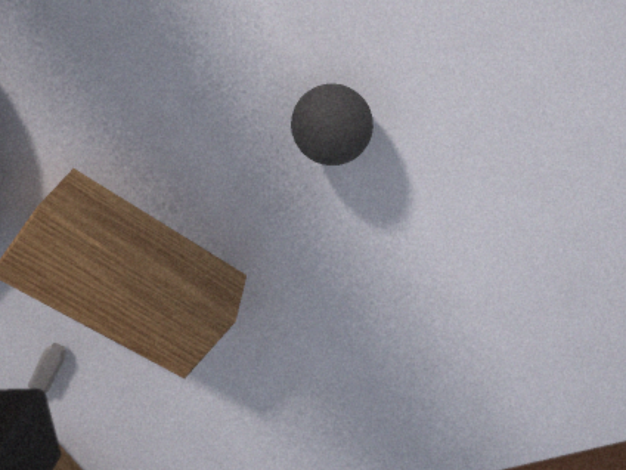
Prompt: Say whether the block at pixel column 123, row 275 is less than 13 inches from the pincer tips.
Response: yes

Prompt: Side offset from my fingertips to the plug at pixel column 47, row 367? No need to be exact. Say it as you would aloud.
Response: eight inches left

Prompt: What's the camera's distance to the plug at pixel column 47, row 367? No need to be exact. Say it as you would aloud.
Response: fifteen inches

Prompt: The ball at pixel column 331, row 124: still ahead of the fingertips after they advance 3 inches in the direction they face?
Response: yes

Prompt: Side offset from my fingertips to pixel column 93, row 408? No need to be exact. Say it as you would aloud.
Response: seven inches left

Prompt: hmm, the ball at pixel column 331, row 124... left of my hand or right?
Response: left

